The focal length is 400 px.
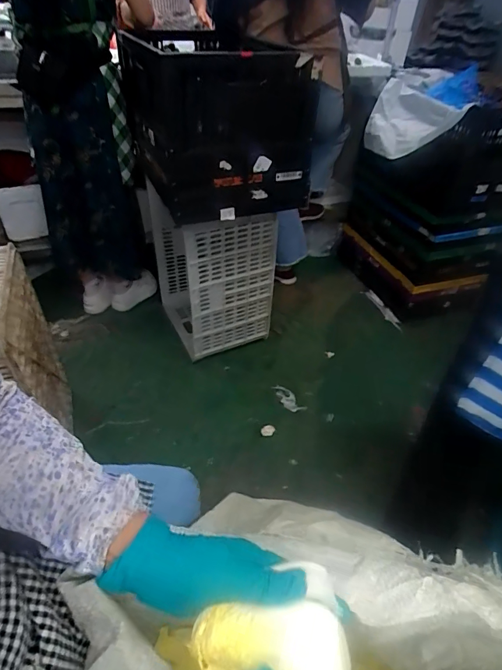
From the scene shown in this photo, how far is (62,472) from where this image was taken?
332mm

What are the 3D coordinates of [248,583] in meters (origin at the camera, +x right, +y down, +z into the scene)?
(-0.002, 0.189, 0.302)

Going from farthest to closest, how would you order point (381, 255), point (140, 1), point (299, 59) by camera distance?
point (381, 255) → point (140, 1) → point (299, 59)

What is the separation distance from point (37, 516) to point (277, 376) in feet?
4.208

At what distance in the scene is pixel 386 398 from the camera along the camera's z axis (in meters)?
1.461

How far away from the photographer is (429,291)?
1.920m

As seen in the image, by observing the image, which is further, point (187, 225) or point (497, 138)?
point (497, 138)

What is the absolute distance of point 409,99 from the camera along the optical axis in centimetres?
181.9

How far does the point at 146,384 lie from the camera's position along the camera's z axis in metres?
1.528

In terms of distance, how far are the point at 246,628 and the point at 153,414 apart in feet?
3.793

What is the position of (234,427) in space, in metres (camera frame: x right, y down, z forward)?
(-0.057, 0.318, 1.363)

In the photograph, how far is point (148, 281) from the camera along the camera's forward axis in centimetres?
196.0

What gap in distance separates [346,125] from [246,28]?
0.850 metres

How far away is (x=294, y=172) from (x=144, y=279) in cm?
102.6

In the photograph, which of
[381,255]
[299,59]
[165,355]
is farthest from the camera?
[381,255]

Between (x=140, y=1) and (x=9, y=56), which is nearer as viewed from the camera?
(x=140, y=1)

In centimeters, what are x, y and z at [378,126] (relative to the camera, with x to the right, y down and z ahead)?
(65.1, -106.3, 202.5)

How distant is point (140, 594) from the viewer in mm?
306

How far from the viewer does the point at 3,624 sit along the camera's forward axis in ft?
1.189

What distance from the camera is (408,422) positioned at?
54.50 inches

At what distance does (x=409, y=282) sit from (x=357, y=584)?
182.1 centimetres

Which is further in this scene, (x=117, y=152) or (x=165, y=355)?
(x=165, y=355)

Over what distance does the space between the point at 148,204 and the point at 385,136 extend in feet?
3.887
